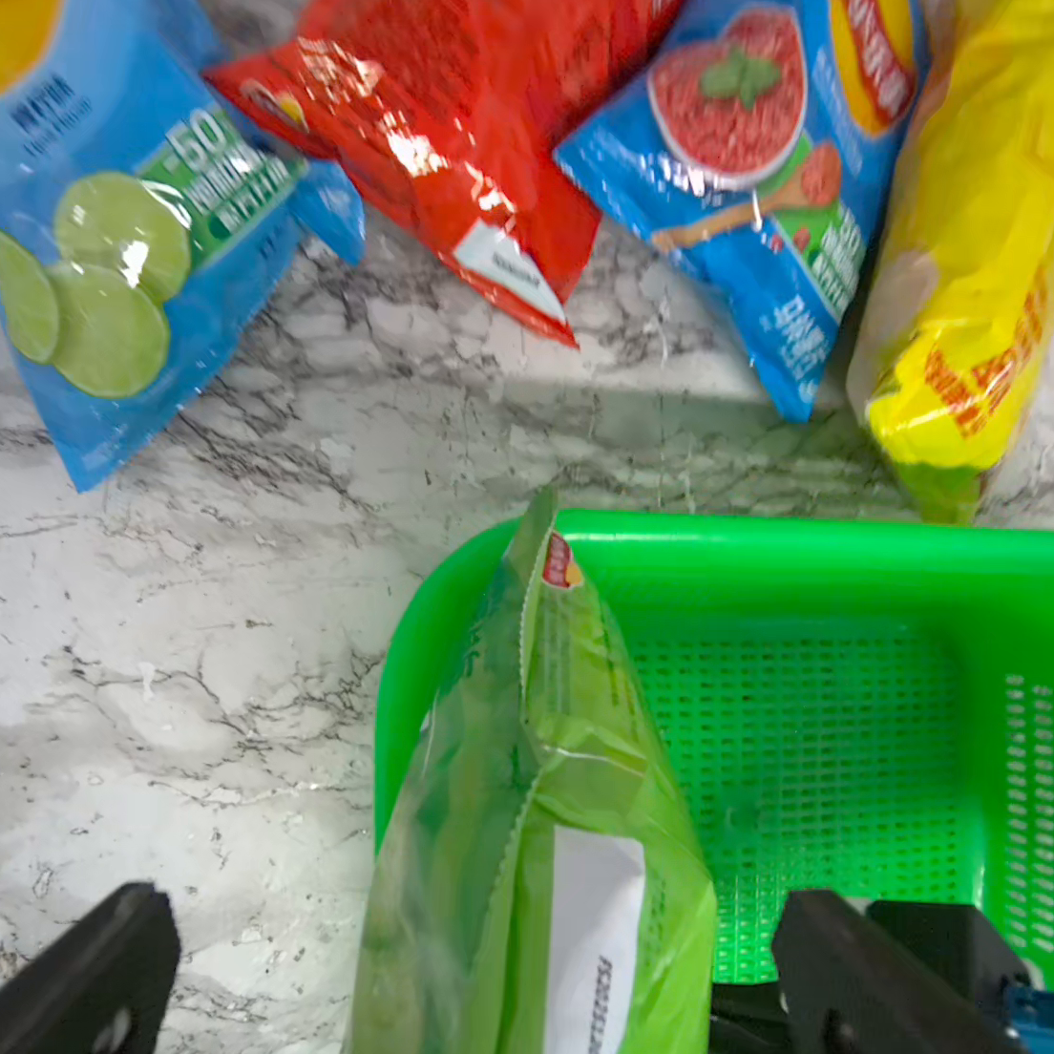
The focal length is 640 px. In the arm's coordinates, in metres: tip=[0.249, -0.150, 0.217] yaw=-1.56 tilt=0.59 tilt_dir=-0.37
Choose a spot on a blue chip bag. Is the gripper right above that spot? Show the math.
Blue chip bag: at (740, 154)
Spot straight below the gripper: (388, 752)
Offset right in the image: about 0.137 m
Offset up in the image: about 0.208 m
Image right, in the arm's axes = (cos(yaw), sin(yaw)) = (cos(-1.56), sin(-1.56)) = (0.011, -1.000)
Image up, in the arm's axes = (-sin(yaw), cos(yaw)) = (1.000, 0.011)
Move = offset right * image right + offset up * image up = 0.137 * (0.011, -1.000) + 0.208 * (1.000, 0.011) = (0.210, -0.135) m
Goal = tip + move = (0.249, -0.150) + (0.210, -0.135) = (0.459, -0.285) m
Distance to move = sqrt(0.210^2 + (-0.135)^2) = 0.250 m
Lined up (within 0.02 m)? 0.250 >= 0.02, so no
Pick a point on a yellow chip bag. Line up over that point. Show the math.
Yellow chip bag: at (1001, 154)
Spot straight below the gripper: (388, 752)
Offset right in the image: about 0.239 m
Offset up in the image: about 0.208 m
Image right, in the arm's axes = (cos(yaw), sin(yaw)) = (cos(-1.56), sin(-1.56)) = (0.011, -1.000)
Image up, in the arm's axes = (-sin(yaw), cos(yaw)) = (1.000, 0.011)
Move = offset right * image right + offset up * image up = 0.239 * (0.011, -1.000) + 0.208 * (1.000, 0.011) = (0.211, -0.237) m
Goal = tip + move = (0.249, -0.150) + (0.211, -0.237) = (0.460, -0.387) m
Distance to move = sqrt(0.211^2 + (-0.237)^2) = 0.317 m
Lined up before moving (within 0.02 m)? 0.317 >= 0.02, so no
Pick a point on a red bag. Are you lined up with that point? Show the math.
Red bag: at (434, 78)
Spot straight below the gripper: (388, 752)
Offset right in the image: about 0.016 m
Offset up in the image: about 0.218 m
Image right, in the arm's axes = (cos(yaw), sin(yaw)) = (cos(-1.56), sin(-1.56)) = (0.011, -1.000)
Image up, in the arm's axes = (-sin(yaw), cos(yaw)) = (1.000, 0.011)
Move = offset right * image right + offset up * image up = 0.016 * (0.011, -1.000) + 0.218 * (1.000, 0.011) = (0.218, -0.014) m
Goal = tip + move = (0.249, -0.150) + (0.218, -0.014) = (0.467, -0.164) m
Distance to move = sqrt(0.218^2 + (-0.014)^2) = 0.218 m
Lined up (within 0.02 m)? 0.218 >= 0.02, so no
